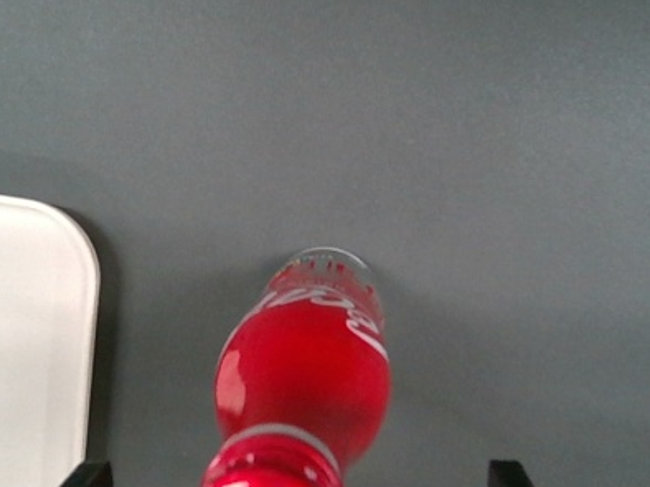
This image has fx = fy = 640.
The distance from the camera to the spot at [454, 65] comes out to twenty-eight centimetres.
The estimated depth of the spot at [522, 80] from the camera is twenty-eight centimetres.
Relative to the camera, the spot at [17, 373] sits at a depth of thirty centimetres.
